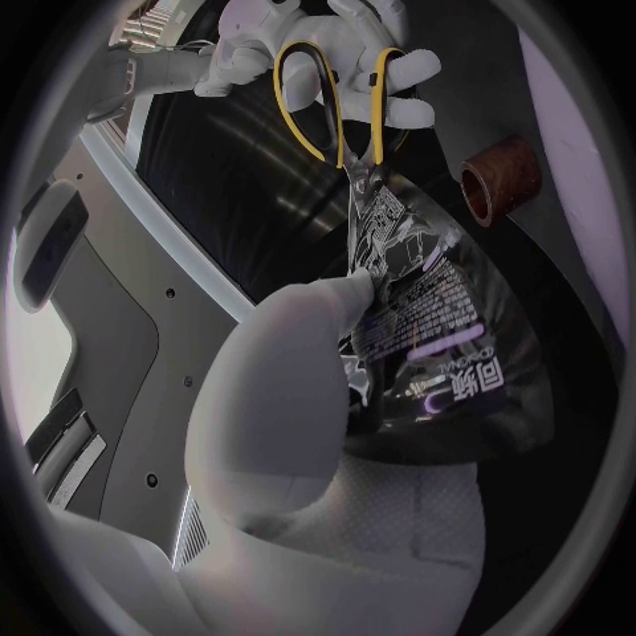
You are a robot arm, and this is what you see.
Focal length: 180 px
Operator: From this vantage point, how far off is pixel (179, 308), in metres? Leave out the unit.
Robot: 1.095
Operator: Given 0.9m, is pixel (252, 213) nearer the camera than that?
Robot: no
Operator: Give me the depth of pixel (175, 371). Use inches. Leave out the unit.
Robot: 38.6
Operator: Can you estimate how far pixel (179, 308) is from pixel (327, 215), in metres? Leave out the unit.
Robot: 1.184
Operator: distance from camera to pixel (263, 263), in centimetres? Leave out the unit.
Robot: 135.3
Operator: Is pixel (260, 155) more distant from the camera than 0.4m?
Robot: yes
